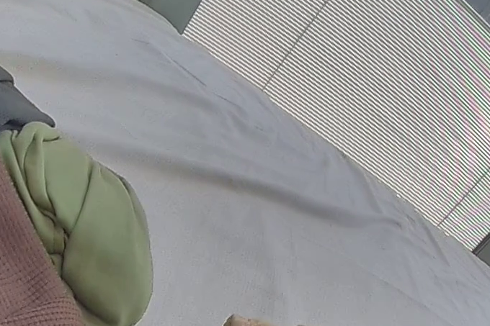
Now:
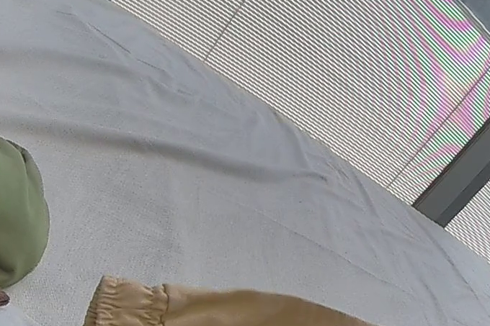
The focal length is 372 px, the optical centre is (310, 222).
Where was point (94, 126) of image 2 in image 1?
[184, 158]
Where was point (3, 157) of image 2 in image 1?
[106, 186]
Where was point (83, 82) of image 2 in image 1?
[168, 111]
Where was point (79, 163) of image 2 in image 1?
[173, 197]
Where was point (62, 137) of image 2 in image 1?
[153, 167]
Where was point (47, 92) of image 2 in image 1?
[134, 118]
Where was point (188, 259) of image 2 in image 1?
[292, 311]
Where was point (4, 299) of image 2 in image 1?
out of view
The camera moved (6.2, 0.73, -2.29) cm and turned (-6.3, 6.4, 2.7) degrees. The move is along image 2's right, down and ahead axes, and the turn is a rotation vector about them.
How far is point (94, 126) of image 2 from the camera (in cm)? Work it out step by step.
Match in image 1: (184, 158)
Lens distortion: too large to triangulate
Estimated depth ≈ 35.5 cm
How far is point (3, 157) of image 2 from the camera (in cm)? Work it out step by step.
Match in image 1: (106, 186)
Lens distortion: too large to triangulate
Estimated depth ≈ 19.3 cm
